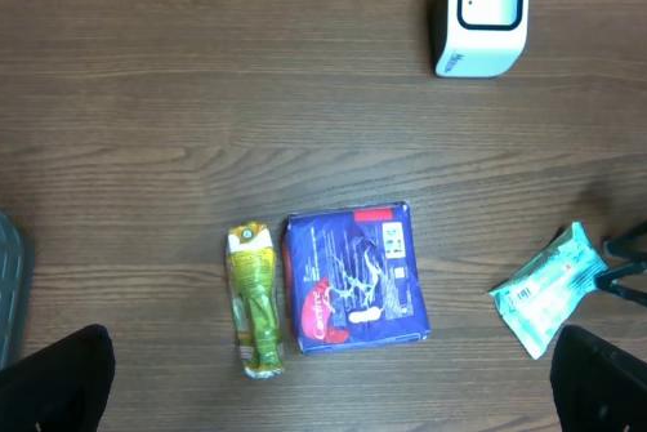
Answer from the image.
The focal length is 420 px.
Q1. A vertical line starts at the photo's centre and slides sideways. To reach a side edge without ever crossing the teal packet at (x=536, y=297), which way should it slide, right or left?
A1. Left

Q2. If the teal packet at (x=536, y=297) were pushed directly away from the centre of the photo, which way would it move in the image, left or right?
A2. Right

